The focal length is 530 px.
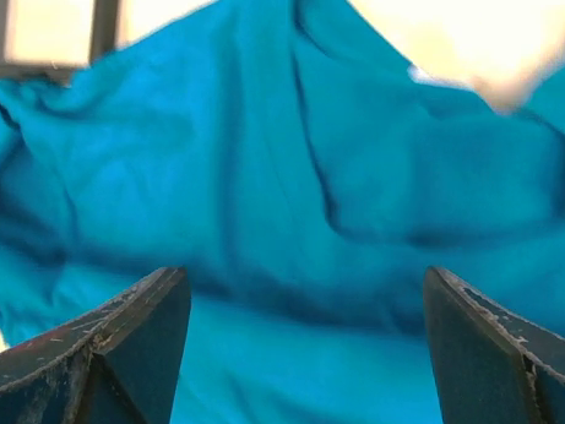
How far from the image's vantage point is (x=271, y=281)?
225 mm

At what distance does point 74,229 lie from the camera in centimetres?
25.4

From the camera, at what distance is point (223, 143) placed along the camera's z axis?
0.755ft

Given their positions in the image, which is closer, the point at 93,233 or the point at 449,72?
the point at 449,72

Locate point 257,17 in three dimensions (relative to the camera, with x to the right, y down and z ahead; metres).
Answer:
(-0.010, -0.082, 0.224)

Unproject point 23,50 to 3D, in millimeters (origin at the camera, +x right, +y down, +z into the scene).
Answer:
(-126, -79, 264)

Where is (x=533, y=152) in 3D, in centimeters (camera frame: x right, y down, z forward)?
(8.5, -2.0, 17.4)

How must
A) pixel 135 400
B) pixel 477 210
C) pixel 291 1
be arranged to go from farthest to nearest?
pixel 291 1 > pixel 477 210 > pixel 135 400

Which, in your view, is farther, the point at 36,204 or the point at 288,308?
the point at 36,204

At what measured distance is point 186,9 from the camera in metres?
0.24

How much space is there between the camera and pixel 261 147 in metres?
0.23

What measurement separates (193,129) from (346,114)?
0.225 ft

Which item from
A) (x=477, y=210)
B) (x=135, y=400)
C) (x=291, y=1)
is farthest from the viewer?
(x=291, y=1)

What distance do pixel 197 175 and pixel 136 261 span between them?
0.160ft

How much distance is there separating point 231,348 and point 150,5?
0.518 feet

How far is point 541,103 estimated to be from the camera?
0.18m

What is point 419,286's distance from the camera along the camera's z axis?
207 mm

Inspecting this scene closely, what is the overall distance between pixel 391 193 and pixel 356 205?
15mm

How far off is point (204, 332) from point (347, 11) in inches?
5.61

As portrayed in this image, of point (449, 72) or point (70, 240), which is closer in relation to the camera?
point (449, 72)

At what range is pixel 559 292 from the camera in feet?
0.64

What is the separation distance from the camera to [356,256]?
215mm

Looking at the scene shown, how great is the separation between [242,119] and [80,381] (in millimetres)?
161
